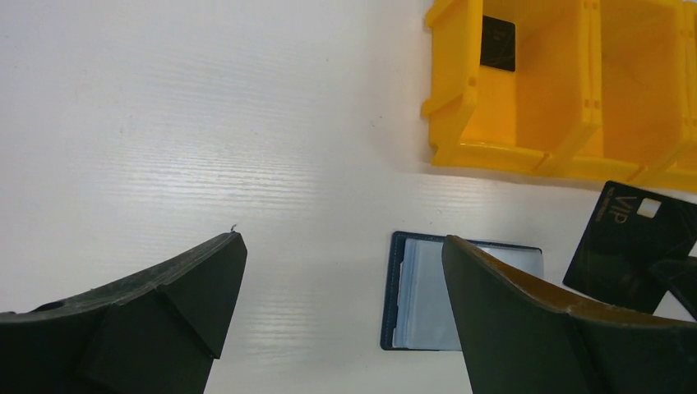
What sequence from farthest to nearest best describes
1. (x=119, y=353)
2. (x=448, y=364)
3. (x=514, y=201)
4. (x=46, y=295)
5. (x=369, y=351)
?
(x=514, y=201) → (x=448, y=364) → (x=369, y=351) → (x=46, y=295) → (x=119, y=353)

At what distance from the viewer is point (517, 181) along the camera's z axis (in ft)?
1.20

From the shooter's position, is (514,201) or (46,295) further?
(514,201)

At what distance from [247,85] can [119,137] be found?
0.10 metres

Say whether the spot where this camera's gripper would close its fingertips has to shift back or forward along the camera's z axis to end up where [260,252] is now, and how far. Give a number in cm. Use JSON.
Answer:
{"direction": "forward", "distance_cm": 13.4}

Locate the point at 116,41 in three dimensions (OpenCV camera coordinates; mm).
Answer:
(-176, -119, 262)

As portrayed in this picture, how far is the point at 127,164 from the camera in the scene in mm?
259

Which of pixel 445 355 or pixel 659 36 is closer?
pixel 445 355

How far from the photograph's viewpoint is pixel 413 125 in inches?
13.07

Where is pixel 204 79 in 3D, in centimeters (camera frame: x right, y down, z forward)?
(-11.8, -9.6, 28.0)

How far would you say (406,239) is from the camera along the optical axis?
0.32 metres

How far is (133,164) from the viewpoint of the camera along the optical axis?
26.0 cm

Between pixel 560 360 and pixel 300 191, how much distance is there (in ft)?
0.82

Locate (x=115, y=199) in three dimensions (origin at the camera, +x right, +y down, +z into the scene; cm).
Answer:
(-17.2, -0.1, 25.6)

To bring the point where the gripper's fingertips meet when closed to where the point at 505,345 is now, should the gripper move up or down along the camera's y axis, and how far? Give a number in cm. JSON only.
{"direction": "down", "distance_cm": 1.8}

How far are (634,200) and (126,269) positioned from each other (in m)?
0.35

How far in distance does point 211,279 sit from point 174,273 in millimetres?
21

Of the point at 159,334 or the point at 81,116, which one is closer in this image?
the point at 159,334

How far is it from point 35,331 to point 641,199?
0.29 meters

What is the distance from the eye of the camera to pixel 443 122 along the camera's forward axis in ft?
0.99

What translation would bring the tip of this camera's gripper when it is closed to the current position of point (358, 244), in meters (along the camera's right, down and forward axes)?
(0.009, 0.021, 0.159)

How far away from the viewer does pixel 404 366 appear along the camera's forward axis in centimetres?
31.4

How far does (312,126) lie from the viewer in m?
0.30

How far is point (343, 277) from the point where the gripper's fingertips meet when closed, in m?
0.16

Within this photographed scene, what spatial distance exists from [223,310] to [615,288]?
25.5 cm

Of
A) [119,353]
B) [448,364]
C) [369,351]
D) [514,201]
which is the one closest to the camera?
[119,353]

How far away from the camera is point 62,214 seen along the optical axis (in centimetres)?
24.5
